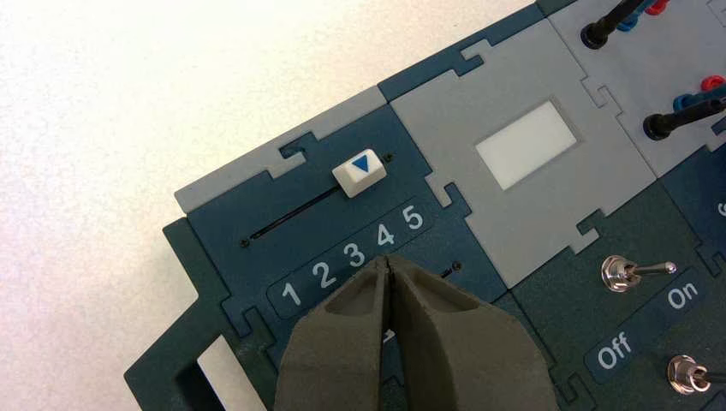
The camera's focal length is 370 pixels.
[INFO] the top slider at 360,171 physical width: 1.9 cm
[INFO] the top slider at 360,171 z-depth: 14.5 cm
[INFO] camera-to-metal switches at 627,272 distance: 16.4 cm
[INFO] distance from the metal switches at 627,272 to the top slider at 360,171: 12.9 cm
